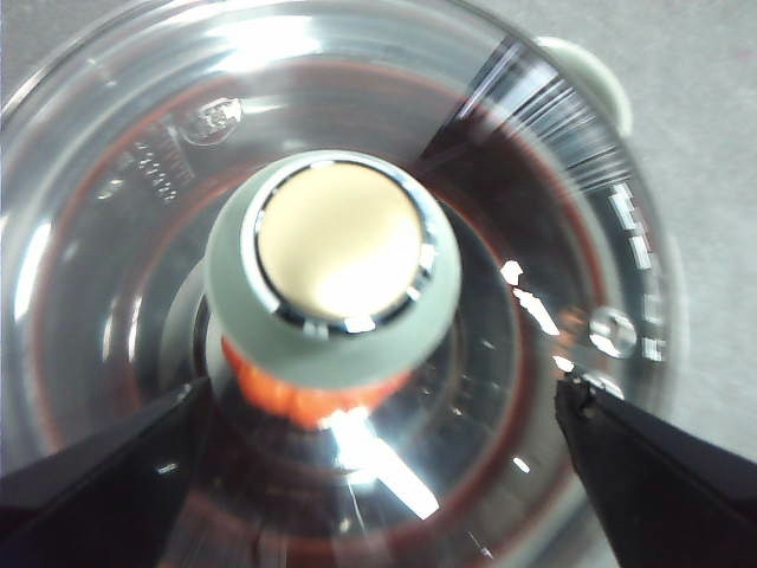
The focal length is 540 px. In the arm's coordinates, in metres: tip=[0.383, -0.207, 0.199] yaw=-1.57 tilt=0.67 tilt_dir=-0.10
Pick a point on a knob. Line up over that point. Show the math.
Knob: pixel (334, 266)
Going straight down, the gripper lands at: (382, 400)
Gap right in the picture ≈ -0.013 m
Gap up in the picture ≈ 0.029 m
Picture right, in the arm's axes = (cos(yaw), sin(yaw)) = (cos(-1.57), sin(-1.57)) = (0.001, -1.000)
Picture up, in the arm's axes = (-sin(yaw), cos(yaw)) = (1.000, 0.001)
Move = gap right × picture right + gap up × picture up = -0.013 × (0.001, -1.000) + 0.029 × (1.000, 0.001) = (0.029, 0.013) m
Goal = tip + move = (0.383, -0.207) + (0.029, 0.013) = (0.412, -0.194) m
Length of the move = √(0.029² + 0.013²) = 0.032 m
Already lined up (within 0.02 m)? 0.032 ≥ 0.02, so no
